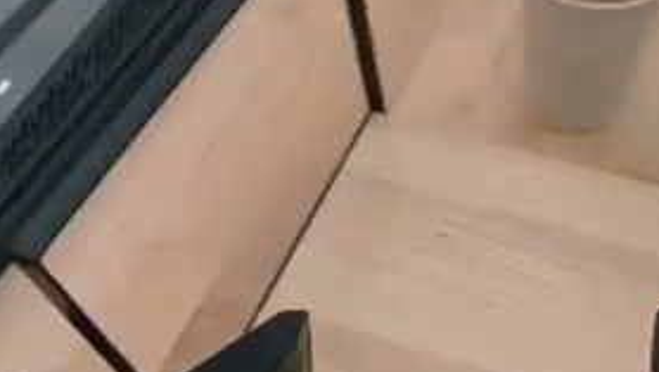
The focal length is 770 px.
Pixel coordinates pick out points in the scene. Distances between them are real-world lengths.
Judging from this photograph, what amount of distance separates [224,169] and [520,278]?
0.662 feet

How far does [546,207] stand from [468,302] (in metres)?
0.066

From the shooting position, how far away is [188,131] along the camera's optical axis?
1.617ft

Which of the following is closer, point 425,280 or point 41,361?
point 425,280

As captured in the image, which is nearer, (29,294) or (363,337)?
(363,337)

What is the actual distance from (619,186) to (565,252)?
5.0 cm

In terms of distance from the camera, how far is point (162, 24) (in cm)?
54.3

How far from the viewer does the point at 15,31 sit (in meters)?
1.911

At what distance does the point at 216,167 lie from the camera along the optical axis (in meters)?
0.471

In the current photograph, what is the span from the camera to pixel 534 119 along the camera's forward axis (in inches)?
18.31

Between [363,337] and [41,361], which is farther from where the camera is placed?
[41,361]

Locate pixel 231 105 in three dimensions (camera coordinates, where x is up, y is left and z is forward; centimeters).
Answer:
(5.1, 6.1, 50.2)

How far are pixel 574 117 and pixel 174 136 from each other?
0.803 ft

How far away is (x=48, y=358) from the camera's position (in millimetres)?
400

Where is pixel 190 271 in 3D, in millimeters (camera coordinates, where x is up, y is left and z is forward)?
(-47, 73, 425)

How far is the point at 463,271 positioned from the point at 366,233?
51 mm

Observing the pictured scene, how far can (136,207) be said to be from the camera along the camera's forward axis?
1.503ft

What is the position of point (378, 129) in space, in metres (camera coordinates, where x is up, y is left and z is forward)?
(0.030, -0.027, 0.412)

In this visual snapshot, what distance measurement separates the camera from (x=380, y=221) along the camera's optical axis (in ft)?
1.221

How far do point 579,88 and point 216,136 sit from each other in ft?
0.722

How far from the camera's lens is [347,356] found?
1.077 ft
